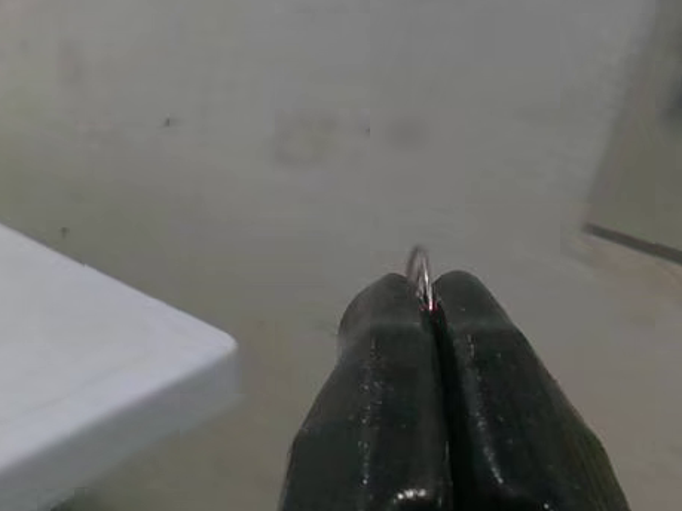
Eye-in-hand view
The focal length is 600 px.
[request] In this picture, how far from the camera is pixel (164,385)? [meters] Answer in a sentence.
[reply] In camera coordinates, pixel (164,385) has a depth of 0.411 meters.
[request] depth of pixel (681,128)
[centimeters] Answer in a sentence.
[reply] In this image, the depth of pixel (681,128) is roughly 33.2 centimeters.
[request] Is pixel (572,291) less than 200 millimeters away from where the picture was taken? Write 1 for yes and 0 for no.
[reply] 0
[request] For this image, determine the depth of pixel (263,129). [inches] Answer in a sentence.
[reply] Pixel (263,129) appears at a camera distance of 21.3 inches.
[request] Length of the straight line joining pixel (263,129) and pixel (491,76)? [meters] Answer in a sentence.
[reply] The direct distance between pixel (263,129) and pixel (491,76) works out to 0.220 meters.
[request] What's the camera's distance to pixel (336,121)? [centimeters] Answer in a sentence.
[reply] From the lens, pixel (336,121) is about 48.9 centimeters away.
